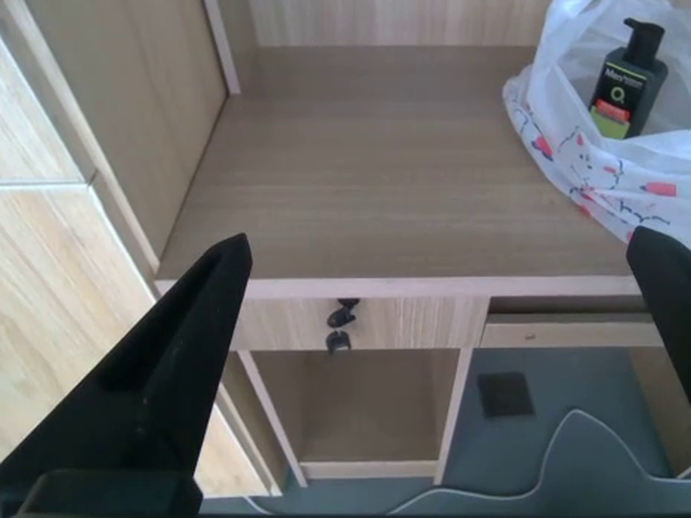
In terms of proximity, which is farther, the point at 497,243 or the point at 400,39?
the point at 400,39

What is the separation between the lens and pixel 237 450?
2.510 ft

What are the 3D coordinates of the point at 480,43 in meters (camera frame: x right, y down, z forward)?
(0.207, -0.328, 0.730)

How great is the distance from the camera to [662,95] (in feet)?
1.823

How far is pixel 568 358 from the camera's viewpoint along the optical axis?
3.717 feet

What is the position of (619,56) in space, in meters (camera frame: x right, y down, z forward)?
(0.302, -0.223, 0.509)

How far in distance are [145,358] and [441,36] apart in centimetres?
74.9

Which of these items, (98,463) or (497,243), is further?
(497,243)

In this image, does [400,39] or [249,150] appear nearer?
[249,150]

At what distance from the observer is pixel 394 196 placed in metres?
0.522

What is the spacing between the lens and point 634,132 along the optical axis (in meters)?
0.543

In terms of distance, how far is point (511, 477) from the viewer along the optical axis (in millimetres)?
980

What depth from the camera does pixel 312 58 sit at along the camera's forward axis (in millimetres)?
729

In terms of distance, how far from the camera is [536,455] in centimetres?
100.2

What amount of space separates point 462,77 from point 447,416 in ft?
1.686

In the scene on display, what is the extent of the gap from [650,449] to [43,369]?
44.48 inches

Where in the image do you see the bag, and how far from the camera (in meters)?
[659,156], 0.383 meters

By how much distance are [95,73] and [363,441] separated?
2.555ft
